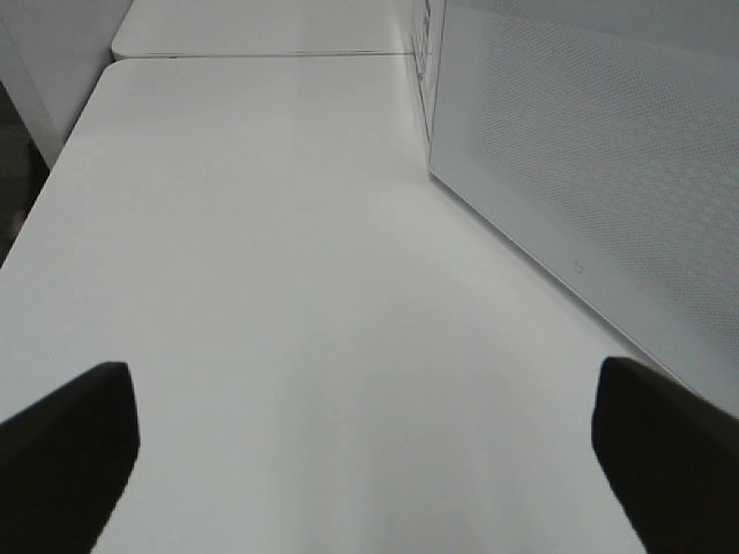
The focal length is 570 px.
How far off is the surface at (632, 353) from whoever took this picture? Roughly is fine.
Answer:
~16 inches
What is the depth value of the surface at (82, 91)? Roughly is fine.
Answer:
~25 inches
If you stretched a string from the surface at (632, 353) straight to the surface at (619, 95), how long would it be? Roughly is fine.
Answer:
~8 inches
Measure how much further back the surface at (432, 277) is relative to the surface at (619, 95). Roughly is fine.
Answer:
~5 inches
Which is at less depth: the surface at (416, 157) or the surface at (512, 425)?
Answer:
the surface at (512, 425)
